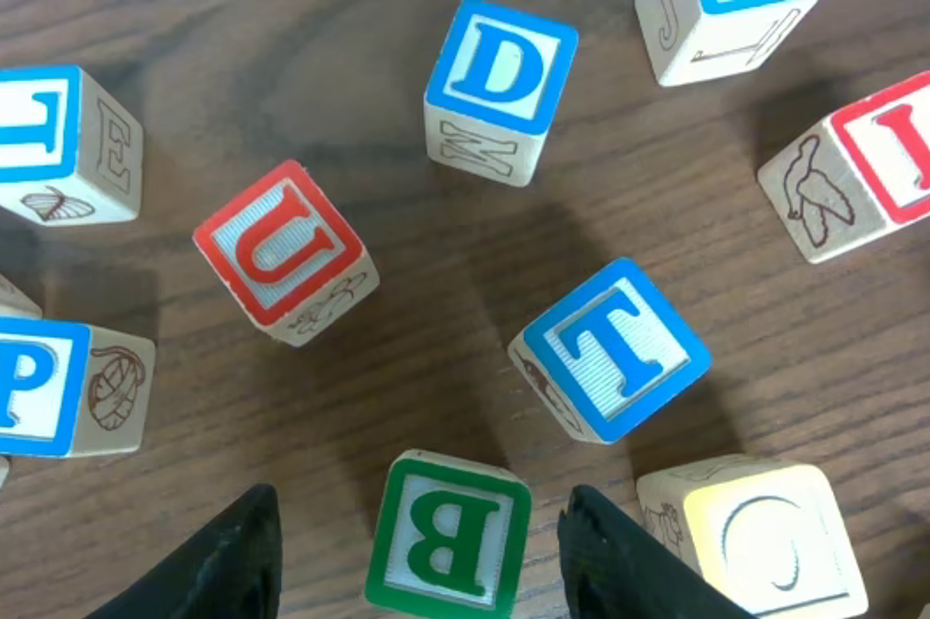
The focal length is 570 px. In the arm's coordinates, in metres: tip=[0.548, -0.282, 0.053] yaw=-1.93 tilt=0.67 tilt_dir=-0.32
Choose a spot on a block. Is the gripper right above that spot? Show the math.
Block: at (500, 78)
Going straight down, the gripper lands at: (413, 506)
Offset right in the picture ≈ 0.019 m
Offset up in the picture ≈ 0.095 m
Picture right, in the arm's axes = (cos(yaw), sin(yaw)) = (cos(-1.93), sin(-1.93)) = (-0.352, -0.936)
Picture up, in the arm's axes = (-sin(yaw), cos(yaw)) = (0.936, -0.352)
Move = offset right × picture right + offset up × picture up = 0.019 × (-0.352, -0.936) + 0.095 × (0.936, -0.352) = (0.082, -0.051) m
Goal = tip + move = (0.548, -0.282) + (0.082, -0.051) = (0.630, -0.333) m
Length of the move = √(0.082² + (-0.051)²) = 0.097 m
Lined up (within 0.02 m)? 0.097 ≥ 0.02, so no
